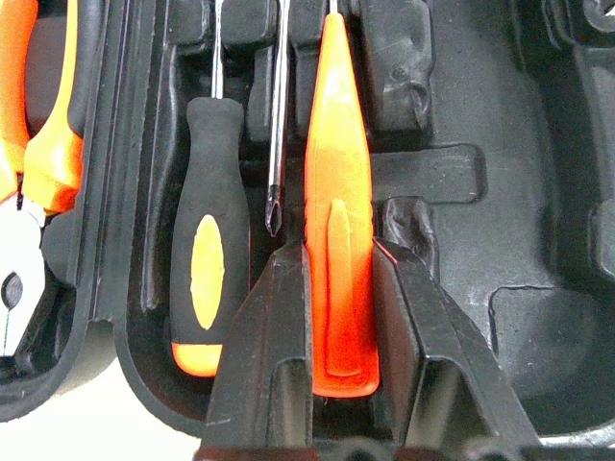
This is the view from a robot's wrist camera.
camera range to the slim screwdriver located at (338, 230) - 4 inches
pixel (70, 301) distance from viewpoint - 5 inches
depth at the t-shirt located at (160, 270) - can't see any t-shirt
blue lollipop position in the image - not visible
